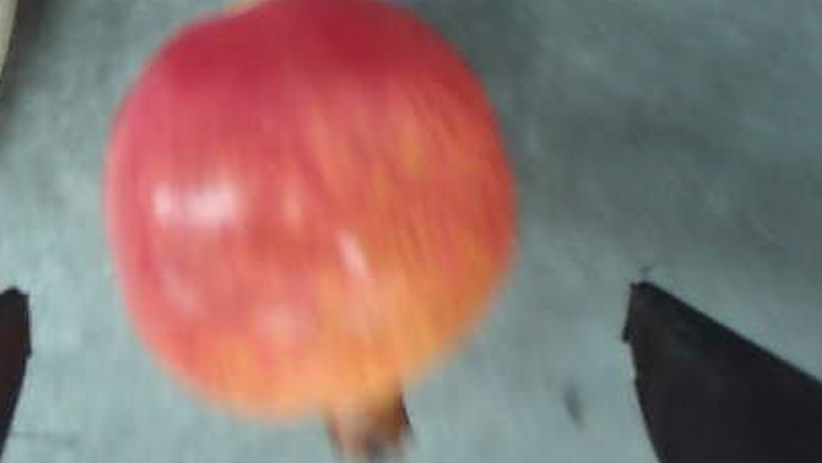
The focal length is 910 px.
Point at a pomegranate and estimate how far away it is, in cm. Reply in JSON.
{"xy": [309, 191], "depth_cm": 14.4}
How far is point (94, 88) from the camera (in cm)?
24.0
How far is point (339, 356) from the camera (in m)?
0.143
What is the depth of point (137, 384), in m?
0.230
